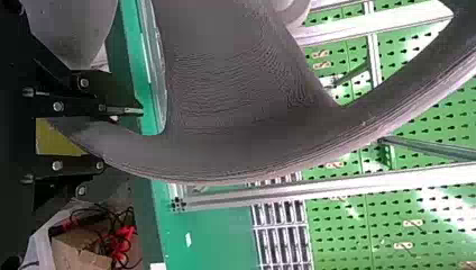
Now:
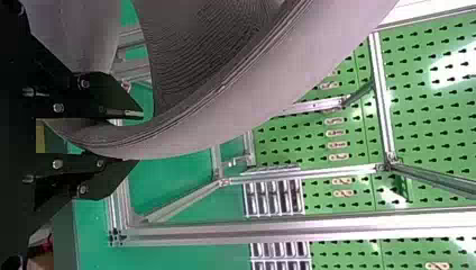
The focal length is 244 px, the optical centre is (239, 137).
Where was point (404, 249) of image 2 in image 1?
[386, 210]
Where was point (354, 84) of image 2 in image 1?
[344, 64]
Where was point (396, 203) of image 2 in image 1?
[381, 171]
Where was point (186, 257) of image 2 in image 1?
[215, 223]
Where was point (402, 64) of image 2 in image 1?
[388, 45]
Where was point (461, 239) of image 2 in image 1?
[433, 199]
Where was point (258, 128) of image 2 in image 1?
hidden
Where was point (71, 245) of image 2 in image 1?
[151, 211]
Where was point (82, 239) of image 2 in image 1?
[158, 206]
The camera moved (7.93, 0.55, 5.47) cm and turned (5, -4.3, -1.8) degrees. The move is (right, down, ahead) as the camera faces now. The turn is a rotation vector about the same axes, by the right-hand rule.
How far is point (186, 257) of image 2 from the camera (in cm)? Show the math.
Same point in image 1: (215, 223)
Lens distortion: small
With the camera's turn undone = (215, 223) rotated by (-5, 4.3, 1.8) degrees = (230, 247)
Disparity in x = 230 − 186 = 44 px
Pixels from centre = 230 − 239 = -9 px
Depth = (focal length × move right − pixels from centre × move ahead) ÷ disparity = (244 × 7.93 − (-9) × 5.47) ÷ 44 = (1934.92 − (-49.23)) ÷ 44 = 1984.15 ÷ 44 = 45.1 cm
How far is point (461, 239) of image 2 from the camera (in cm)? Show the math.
Same point in image 1: (433, 199)
Lens distortion: small
With the camera's turn undone = (433, 199) rotated by (-5, 4.3, 1.8) degrees = (469, 234)
Disparity in x = 469 − 461 = 8 px, too small to triangulate
Depth by eye ≈ 90.2 cm
